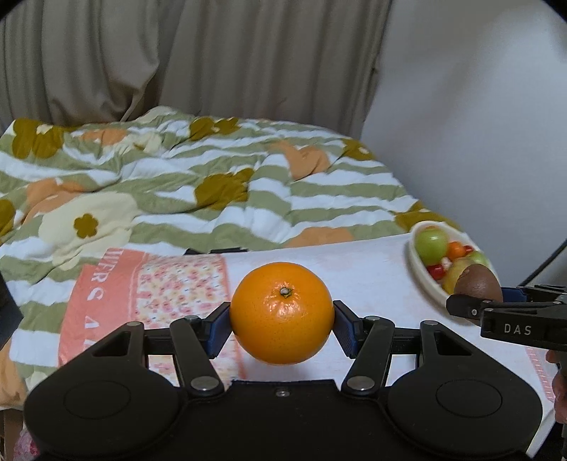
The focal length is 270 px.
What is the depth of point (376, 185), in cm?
90.2
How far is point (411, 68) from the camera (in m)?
0.902
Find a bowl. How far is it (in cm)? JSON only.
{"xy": [424, 279], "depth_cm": 33.6}
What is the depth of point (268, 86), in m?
1.162
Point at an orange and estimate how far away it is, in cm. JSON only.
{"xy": [282, 311], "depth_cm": 12.0}
